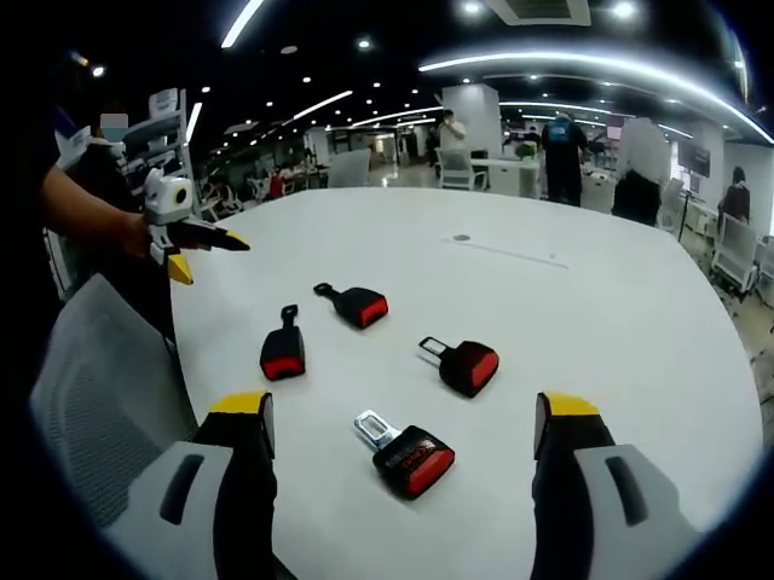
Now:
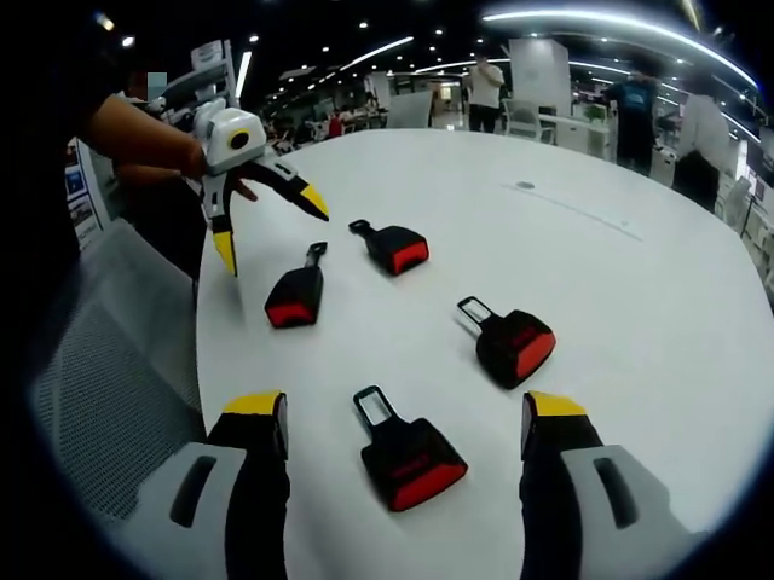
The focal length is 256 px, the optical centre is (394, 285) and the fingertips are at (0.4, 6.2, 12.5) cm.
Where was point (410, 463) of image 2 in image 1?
[412, 453]
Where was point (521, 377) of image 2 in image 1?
[478, 387]
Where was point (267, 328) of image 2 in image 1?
[264, 380]
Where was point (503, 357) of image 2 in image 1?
[461, 375]
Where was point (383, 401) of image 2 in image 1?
[379, 421]
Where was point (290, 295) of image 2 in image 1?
[279, 351]
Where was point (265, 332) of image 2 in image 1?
[263, 384]
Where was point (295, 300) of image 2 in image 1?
[285, 355]
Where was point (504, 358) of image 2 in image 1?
[462, 376]
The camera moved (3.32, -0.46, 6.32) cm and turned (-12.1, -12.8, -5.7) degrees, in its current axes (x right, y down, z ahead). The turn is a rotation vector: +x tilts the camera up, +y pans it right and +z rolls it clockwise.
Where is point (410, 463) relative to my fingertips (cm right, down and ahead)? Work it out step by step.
Match in image 1: (412, 453)
Lens distortion: large, but it mostly cancels out here
Corrected for the turn = (412, 453) rotated by (12.1, 12.8, 5.7) degrees = (453, 392)
Disparity in y = 392 − 463 = -71 px
Pixels from centre = 392 − 285 = 107 px
Depth = (focal length × move down − pixels from centre × move ahead) / disparity = (256 × (-0.46) − 107 × 6.32) / (-71) = (-117.76 − 676.24) / (-71) = -794 / (-71) = 11.2 cm
Right of the camera ≈ 0.8 cm
Down from the camera ≈ 9.5 cm
From the fingertips = (right, down, depth) − fingertips = (0.8, 9.5, 11.2) − (0.4, 6.2, 12.5) = (0.4, 3.3, -1.3) cm
Between the fingers? no
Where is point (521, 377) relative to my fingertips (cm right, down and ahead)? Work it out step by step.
Match in image 1: (478, 387)
Lens distortion: large, but it mostly cancels out here
Corrected for the turn = (478, 387) rotated by (12.1, 12.8, 5.7) degrees = (531, 346)
Disparity in y = 346 − 377 = -31 px
Pixels from centre = 346 − 285 = 61 px
Depth = (focal length × move down − pixels from centre × move ahead) / disparity = (256 × (-0.46) − 61 × 6.32) / (-31) = (-117.76 − 385.52) / (-31) = -503.28 / (-31) = 16.2 cm
Right of the camera ≈ 9.2 cm
Down from the camera ≈ 6.8 cm
From the fingertips = (right, down, depth) − fingertips = (9.2, 6.8, 16.2) − (0.4, 6.2, 12.5) = (8.8, 0.6, 3.7) cm
Between the fingers? no
